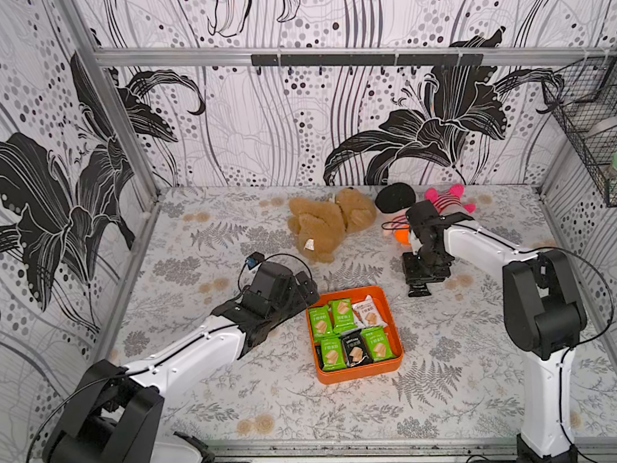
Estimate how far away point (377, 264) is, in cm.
106.8
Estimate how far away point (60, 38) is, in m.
0.851
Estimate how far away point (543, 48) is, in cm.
94.9
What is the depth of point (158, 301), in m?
1.005
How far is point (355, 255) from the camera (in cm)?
108.6
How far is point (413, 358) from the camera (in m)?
0.908
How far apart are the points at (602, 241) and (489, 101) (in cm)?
45.1
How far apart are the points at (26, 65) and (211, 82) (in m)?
0.372
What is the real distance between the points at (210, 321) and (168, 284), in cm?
49.1
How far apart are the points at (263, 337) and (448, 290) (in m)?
0.538
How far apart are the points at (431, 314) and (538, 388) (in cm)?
38.0
